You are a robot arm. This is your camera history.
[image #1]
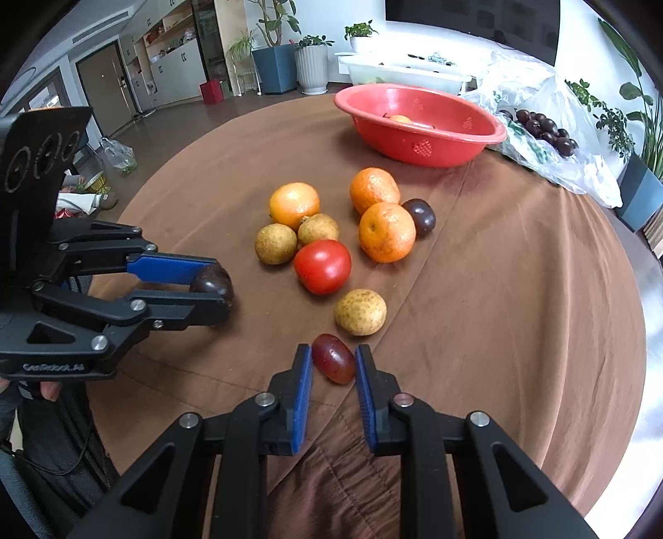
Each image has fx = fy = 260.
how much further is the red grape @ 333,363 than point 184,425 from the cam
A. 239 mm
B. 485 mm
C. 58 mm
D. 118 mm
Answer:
C. 58 mm
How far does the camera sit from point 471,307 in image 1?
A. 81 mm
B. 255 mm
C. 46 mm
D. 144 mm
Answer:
D. 144 mm
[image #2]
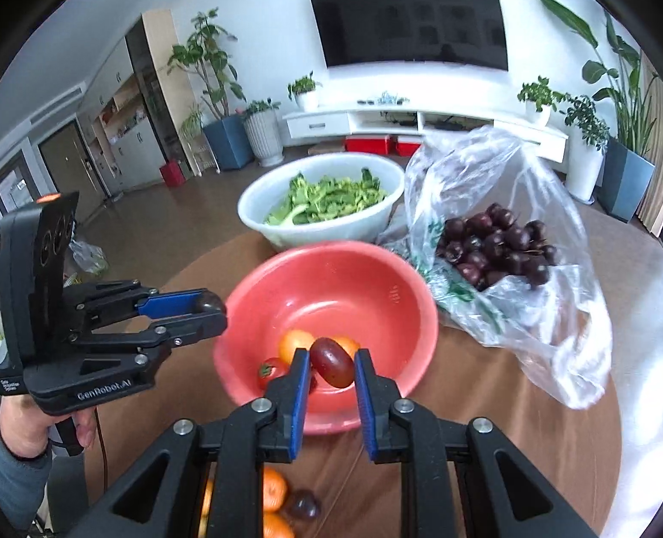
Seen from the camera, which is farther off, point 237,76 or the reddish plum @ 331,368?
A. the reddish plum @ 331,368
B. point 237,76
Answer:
B. point 237,76
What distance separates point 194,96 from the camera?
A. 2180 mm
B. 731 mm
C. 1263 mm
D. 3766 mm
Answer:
A. 2180 mm
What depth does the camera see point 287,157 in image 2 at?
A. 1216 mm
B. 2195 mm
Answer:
B. 2195 mm
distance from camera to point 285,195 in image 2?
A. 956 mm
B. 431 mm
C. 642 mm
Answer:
B. 431 mm
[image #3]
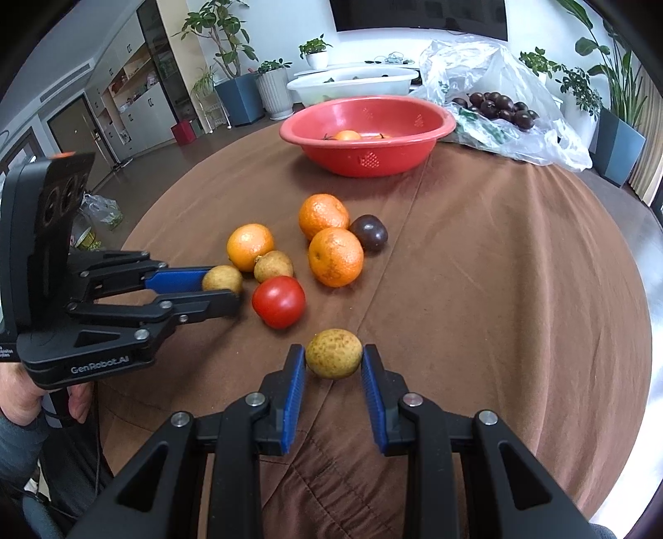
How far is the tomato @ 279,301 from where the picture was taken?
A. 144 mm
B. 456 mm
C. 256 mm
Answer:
A. 144 mm
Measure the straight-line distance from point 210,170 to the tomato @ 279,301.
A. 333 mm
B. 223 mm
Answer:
A. 333 mm
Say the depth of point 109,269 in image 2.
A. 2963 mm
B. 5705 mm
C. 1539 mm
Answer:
C. 1539 mm
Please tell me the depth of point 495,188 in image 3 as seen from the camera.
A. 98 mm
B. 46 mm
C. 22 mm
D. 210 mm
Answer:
D. 210 mm
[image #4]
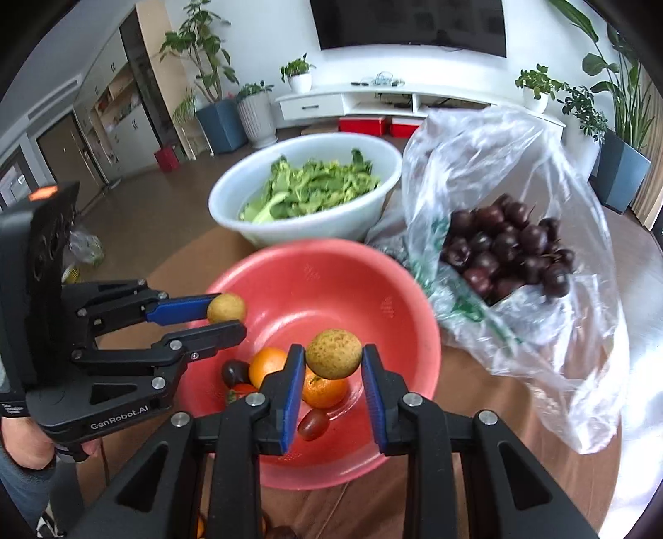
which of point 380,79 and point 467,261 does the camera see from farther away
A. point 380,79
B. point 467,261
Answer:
A. point 380,79
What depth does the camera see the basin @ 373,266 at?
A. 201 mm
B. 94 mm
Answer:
A. 201 mm
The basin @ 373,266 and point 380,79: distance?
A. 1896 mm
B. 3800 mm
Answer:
A. 1896 mm
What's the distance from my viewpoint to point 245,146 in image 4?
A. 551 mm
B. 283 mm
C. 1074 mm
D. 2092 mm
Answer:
D. 2092 mm
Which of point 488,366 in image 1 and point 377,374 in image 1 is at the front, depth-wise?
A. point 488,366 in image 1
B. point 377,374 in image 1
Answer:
B. point 377,374 in image 1
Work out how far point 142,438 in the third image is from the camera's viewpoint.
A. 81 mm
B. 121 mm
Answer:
B. 121 mm
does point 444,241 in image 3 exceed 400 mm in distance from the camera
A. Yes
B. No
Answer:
B. No
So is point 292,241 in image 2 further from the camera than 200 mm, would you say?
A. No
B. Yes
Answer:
B. Yes
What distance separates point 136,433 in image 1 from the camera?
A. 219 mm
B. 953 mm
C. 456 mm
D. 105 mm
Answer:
D. 105 mm
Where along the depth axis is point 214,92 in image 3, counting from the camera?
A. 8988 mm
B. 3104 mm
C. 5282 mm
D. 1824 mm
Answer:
D. 1824 mm
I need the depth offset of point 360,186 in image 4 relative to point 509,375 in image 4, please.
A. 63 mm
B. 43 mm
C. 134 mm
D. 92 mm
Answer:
C. 134 mm
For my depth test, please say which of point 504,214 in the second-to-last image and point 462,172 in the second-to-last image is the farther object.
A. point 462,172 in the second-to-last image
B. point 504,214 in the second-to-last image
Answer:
A. point 462,172 in the second-to-last image
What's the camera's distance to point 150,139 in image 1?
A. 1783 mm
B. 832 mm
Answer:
A. 1783 mm
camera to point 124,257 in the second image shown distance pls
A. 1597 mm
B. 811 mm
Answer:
A. 1597 mm
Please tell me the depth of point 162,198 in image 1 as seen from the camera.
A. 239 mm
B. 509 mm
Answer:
A. 239 mm
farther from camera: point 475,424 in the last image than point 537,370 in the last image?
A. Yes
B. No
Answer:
B. No
